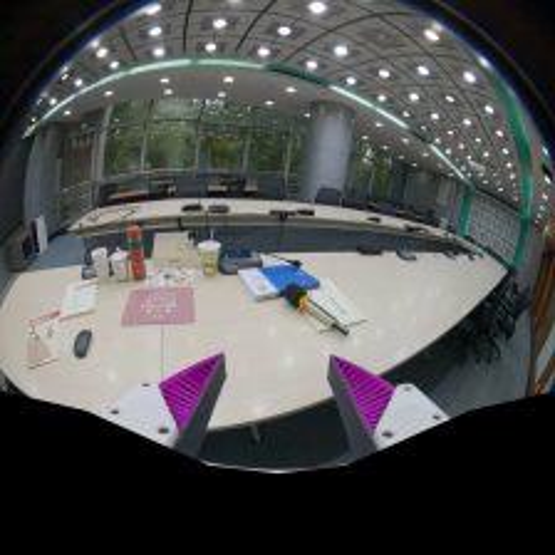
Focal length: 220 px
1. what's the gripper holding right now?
nothing, it's empty
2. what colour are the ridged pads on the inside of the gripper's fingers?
purple / magenta
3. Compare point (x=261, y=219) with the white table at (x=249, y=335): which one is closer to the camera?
the white table at (x=249, y=335)
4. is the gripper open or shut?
it's open, with a wide gap between the two fingers.
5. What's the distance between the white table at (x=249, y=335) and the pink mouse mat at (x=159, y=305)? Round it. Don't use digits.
thirty-three centimetres
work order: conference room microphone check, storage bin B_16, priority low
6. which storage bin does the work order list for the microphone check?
the work order lists storage bin B_16.
